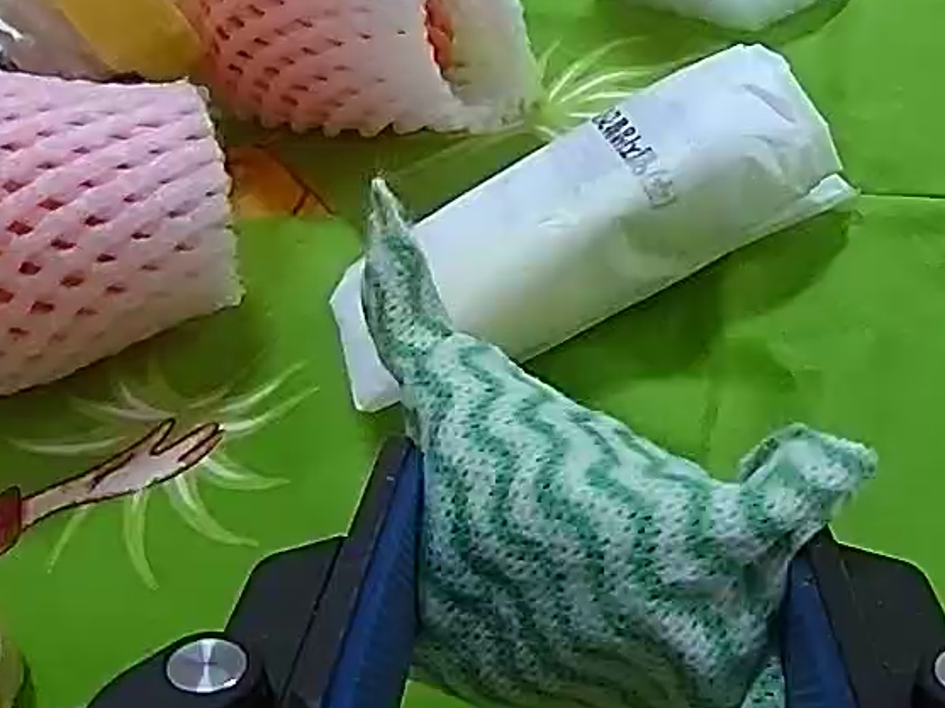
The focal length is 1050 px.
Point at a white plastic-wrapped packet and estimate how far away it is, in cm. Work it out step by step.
Pixel: (630, 182)
Edge pixels: (590, 122), (669, 284)
Apparent size = sqrt((669 - 590)^2 + (284 - 122)^2) = 180 px
True size ≈ 3.3 cm
Distance from the camera = focal length * true size / apparent size = 1050 * 3.3 / 180 = 19.2 cm
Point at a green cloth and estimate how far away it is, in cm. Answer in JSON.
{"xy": [579, 539], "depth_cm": 9.9}
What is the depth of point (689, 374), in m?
0.180
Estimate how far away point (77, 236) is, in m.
0.186
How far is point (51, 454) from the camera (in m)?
0.206
